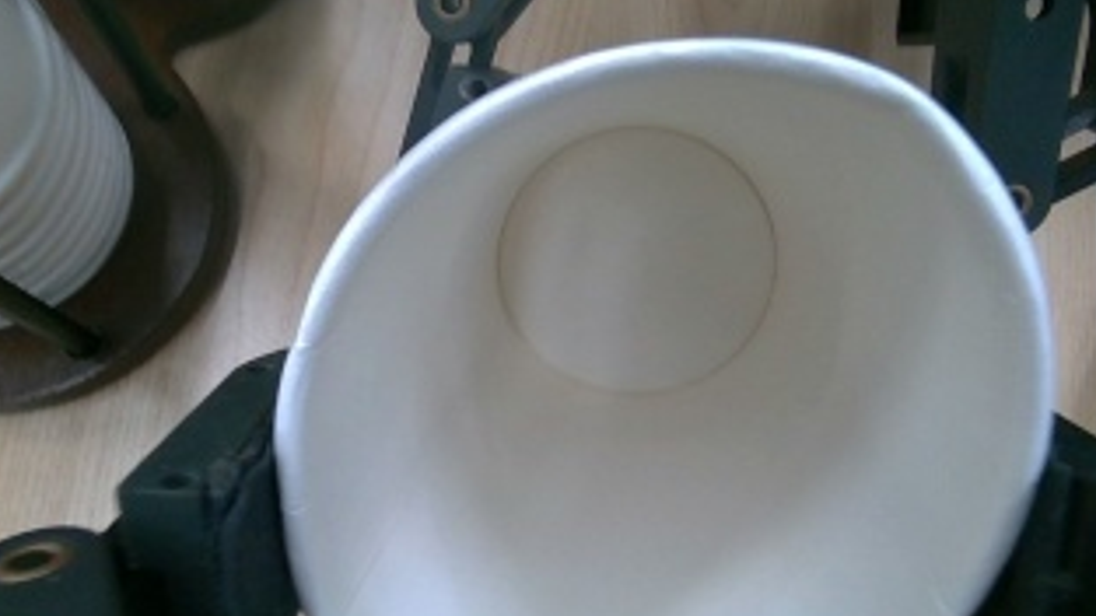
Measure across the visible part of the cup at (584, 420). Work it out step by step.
Actual span ≈ 7.0 cm
Endpoints: (278, 420), (1048, 420)
Span in pixels = 1048 - 278 = 770 px
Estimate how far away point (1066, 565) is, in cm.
6.8
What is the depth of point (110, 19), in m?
0.162
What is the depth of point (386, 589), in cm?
8.4
